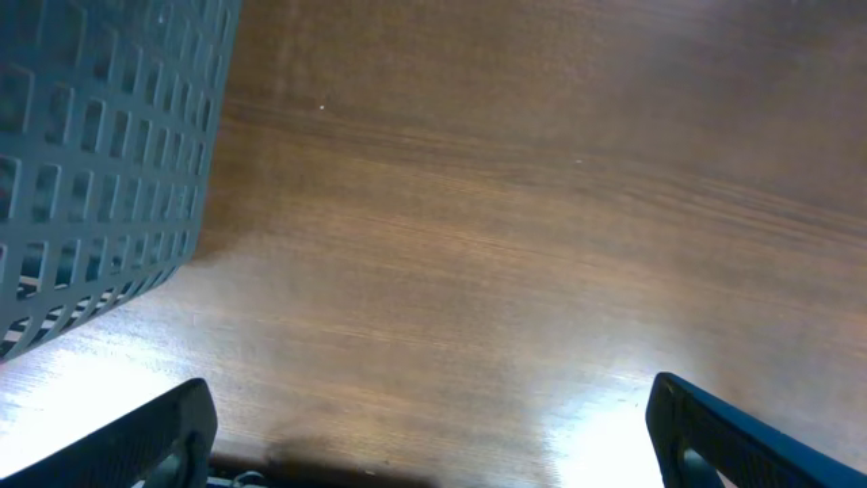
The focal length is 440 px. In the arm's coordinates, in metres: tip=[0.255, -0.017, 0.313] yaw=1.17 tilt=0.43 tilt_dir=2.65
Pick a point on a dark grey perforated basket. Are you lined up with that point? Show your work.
Dark grey perforated basket: at (115, 63)
Going straight down, the gripper lands at: (419, 271)
Offset right in the image ≈ -0.163 m
Offset up in the image ≈ 0.124 m
Image right, in the arm's axes = (cos(yaw), sin(yaw)) = (cos(1.17), sin(1.17)) = (0.390, 0.921)
Image up, in the arm's axes = (-sin(yaw), cos(yaw)) = (-0.921, 0.390)
Move = offset right · image right + offset up · image up = -0.163 · (0.390, 0.921) + 0.124 · (-0.921, 0.390) = (-0.178, -0.102) m
Goal = tip + move = (0.255, -0.017) + (-0.178, -0.102) = (0.077, -0.119) m
Length of the move = √((-0.178)² + (-0.102)²) = 0.205 m
Lined up (within 0.02 m)? 0.205 ≥ 0.02, so no
